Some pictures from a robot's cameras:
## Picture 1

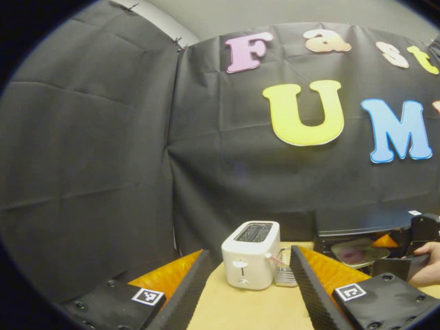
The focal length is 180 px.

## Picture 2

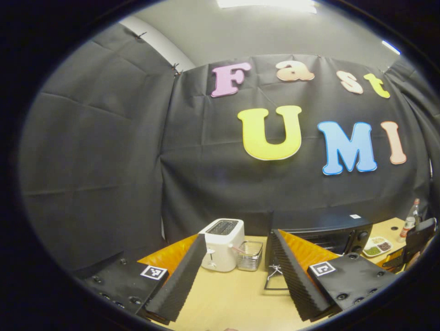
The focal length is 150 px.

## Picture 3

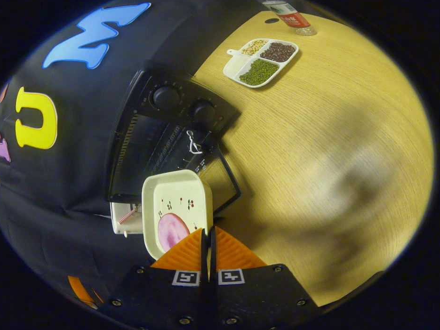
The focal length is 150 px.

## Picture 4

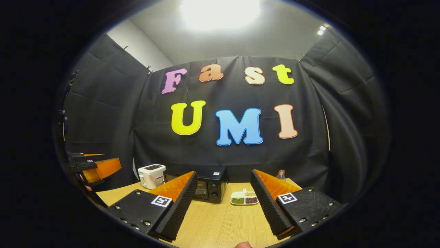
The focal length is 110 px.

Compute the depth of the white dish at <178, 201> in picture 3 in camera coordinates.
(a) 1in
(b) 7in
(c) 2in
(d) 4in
(b) 7in
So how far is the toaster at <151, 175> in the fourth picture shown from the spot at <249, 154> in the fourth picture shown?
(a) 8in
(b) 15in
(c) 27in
(c) 27in
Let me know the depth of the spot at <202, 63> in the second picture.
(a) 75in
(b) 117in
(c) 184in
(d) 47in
(a) 75in
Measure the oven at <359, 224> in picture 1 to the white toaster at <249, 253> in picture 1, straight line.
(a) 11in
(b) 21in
(a) 11in
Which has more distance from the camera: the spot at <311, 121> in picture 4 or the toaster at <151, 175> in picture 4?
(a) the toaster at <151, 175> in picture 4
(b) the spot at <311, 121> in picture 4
(b) the spot at <311, 121> in picture 4
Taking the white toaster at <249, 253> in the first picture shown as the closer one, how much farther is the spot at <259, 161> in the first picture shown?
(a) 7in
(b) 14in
(b) 14in
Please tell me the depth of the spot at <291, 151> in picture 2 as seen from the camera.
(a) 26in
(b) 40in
(a) 26in
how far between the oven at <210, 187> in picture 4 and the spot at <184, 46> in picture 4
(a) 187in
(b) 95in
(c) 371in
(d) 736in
(b) 95in
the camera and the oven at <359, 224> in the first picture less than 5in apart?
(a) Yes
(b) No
(b) No
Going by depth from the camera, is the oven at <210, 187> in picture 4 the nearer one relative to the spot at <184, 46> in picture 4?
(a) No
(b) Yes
(b) Yes
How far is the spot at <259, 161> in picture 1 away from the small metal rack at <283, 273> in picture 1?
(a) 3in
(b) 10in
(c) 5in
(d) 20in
(d) 20in
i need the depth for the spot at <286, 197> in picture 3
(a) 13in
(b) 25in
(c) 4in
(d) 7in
(d) 7in
